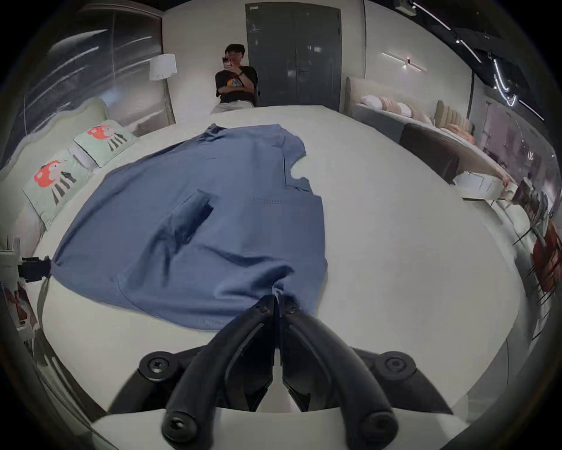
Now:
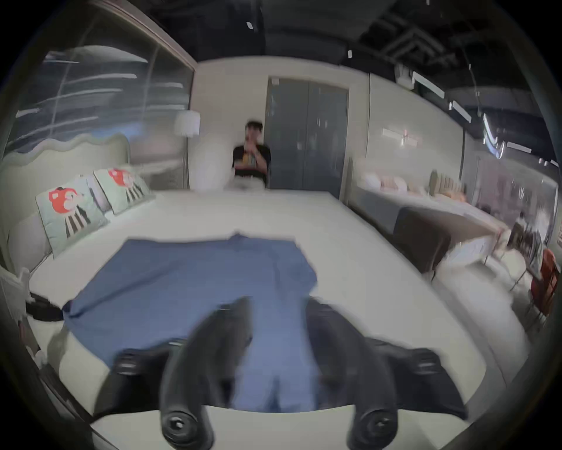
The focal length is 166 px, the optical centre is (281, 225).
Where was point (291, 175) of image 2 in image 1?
[283, 98]
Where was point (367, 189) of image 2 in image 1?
[367, 107]
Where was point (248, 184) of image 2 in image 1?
[235, 105]
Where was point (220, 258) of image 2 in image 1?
[193, 150]
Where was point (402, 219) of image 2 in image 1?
[407, 134]
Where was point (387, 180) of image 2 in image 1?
[389, 102]
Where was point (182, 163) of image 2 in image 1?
[165, 108]
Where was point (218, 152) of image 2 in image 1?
[201, 88]
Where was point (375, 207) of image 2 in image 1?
[377, 126]
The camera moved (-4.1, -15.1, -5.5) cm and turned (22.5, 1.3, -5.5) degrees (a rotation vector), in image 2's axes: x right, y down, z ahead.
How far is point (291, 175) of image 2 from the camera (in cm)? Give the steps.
Same point in image 1: (283, 98)
Lens distortion: too large to triangulate
Depth ≈ 279.0 cm
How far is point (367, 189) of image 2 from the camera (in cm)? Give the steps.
Same point in image 1: (367, 107)
Lens distortion: too large to triangulate
Depth ≈ 220.9 cm
